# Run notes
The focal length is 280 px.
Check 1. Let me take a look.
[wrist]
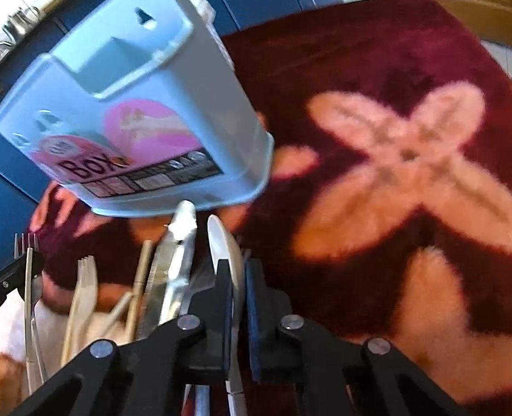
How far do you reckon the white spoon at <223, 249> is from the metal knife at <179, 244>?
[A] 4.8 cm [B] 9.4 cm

A

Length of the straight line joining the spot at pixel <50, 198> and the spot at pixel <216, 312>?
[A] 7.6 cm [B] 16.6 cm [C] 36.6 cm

C

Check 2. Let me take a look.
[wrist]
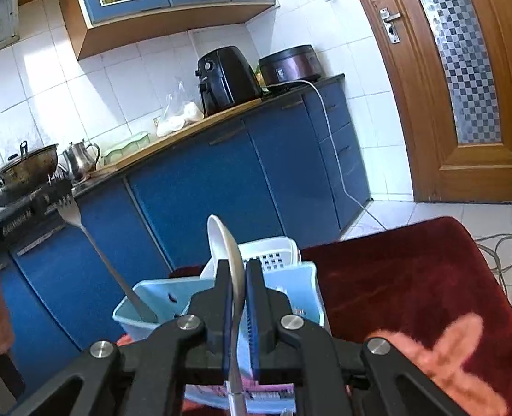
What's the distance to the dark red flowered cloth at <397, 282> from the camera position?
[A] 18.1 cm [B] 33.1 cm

B

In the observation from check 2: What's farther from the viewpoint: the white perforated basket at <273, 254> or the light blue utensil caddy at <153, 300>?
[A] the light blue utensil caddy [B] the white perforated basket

B

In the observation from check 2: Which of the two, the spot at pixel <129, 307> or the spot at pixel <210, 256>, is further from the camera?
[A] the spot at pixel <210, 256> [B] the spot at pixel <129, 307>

A

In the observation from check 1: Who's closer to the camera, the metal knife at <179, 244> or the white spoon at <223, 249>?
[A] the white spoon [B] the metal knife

A

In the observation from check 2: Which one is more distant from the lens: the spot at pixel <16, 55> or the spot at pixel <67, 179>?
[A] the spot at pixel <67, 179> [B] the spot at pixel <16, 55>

B

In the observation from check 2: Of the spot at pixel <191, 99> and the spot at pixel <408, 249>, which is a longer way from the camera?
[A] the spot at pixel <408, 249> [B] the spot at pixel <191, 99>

B

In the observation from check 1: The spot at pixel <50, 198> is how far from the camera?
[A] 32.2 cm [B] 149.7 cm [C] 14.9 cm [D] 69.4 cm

A

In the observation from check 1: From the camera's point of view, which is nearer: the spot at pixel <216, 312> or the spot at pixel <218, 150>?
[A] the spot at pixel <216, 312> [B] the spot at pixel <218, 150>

A

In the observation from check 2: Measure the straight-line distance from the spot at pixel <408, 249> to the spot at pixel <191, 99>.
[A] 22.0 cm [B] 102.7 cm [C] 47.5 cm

B

